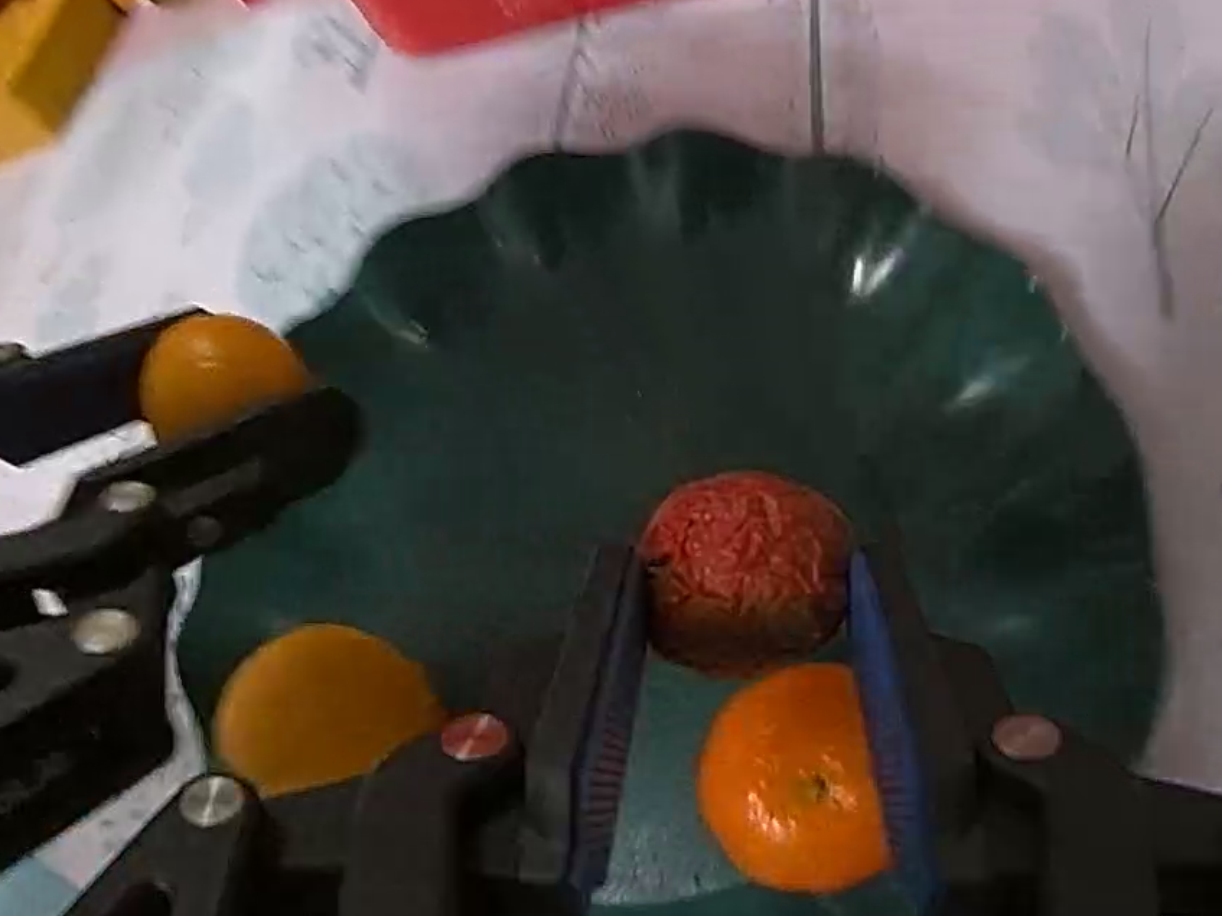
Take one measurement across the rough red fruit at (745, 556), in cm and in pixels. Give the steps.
Actual size ≈ 2.9 cm
Edges: (745, 472), (745, 674)
Apparent size = 674 − 472 = 202 px
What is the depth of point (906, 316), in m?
0.203
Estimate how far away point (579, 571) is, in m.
0.202
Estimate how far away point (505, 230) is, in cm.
23.7
